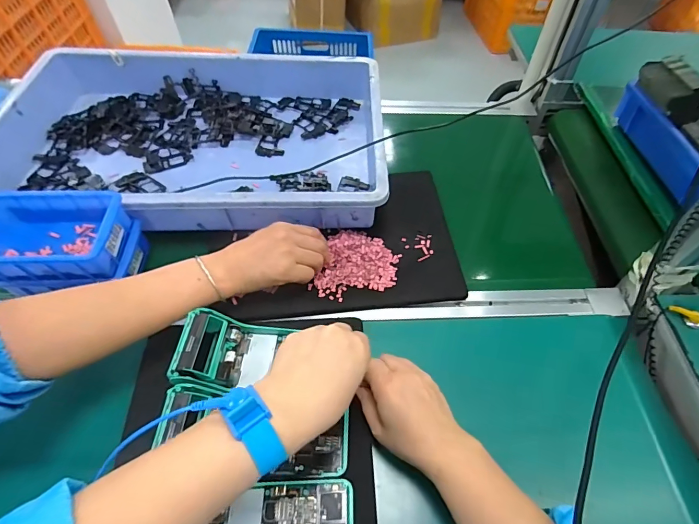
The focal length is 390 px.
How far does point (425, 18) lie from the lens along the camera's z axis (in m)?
2.066

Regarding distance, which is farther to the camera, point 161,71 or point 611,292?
point 161,71

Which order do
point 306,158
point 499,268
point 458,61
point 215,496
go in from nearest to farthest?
1. point 215,496
2. point 306,158
3. point 499,268
4. point 458,61

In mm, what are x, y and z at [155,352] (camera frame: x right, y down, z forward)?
(-217, 103, 471)

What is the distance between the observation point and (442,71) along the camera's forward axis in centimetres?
182.9

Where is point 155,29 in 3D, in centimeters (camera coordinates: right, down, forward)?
(-83.3, -101.1, 180.9)

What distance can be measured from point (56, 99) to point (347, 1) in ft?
6.107

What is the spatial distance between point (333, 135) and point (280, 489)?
0.541 m

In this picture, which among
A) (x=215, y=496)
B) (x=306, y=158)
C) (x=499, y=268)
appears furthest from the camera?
(x=499, y=268)

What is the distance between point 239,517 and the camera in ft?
1.205

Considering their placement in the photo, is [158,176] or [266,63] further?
[266,63]

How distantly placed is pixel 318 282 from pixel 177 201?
7.82 inches

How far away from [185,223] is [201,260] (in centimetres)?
13.0

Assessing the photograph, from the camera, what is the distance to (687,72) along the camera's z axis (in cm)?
53.9

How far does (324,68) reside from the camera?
2.378 ft

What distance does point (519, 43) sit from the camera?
0.875 m

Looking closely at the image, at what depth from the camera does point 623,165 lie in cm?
60.6

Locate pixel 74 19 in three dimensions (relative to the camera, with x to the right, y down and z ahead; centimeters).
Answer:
(-83.5, -74.4, 130.3)

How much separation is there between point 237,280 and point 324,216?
15.1 cm

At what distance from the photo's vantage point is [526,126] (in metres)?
0.750

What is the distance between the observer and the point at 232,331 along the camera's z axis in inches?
17.69

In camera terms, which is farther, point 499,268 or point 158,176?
point 499,268

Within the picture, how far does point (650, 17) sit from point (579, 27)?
1.597 m
